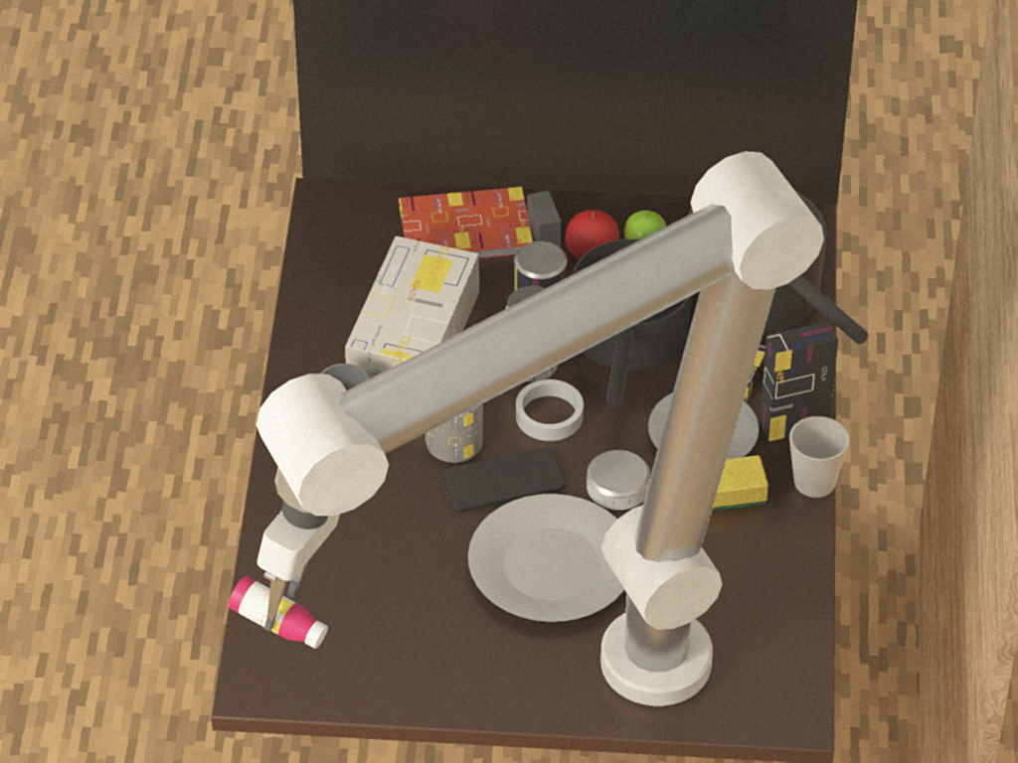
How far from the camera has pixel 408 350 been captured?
4.886 metres

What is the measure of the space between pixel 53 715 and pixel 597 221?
1.205m

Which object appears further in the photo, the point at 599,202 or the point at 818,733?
the point at 599,202

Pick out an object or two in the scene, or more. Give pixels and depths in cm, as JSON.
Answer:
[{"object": "cup", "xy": [817, 454], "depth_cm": 483.1}, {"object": "bottle", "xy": [286, 615], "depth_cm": 416.6}]

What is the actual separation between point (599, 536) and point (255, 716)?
53.7 cm

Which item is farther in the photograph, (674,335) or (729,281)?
(674,335)

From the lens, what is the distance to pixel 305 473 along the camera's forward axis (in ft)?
12.833

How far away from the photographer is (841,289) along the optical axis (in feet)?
20.178

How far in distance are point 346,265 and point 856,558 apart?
110.8 centimetres

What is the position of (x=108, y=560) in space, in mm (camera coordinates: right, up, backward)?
(-647, -290, -5725)

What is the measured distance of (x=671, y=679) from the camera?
4552mm

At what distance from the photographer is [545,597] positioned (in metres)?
4.684

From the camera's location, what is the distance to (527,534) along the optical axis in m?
4.760

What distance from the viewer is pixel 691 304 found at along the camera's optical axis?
16.580 ft

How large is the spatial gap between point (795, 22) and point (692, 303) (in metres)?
0.448

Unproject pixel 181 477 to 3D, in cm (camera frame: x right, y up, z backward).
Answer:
(-54.1, -15.8, -584.8)

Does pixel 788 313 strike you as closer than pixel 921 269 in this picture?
Yes

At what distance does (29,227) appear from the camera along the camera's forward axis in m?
6.250
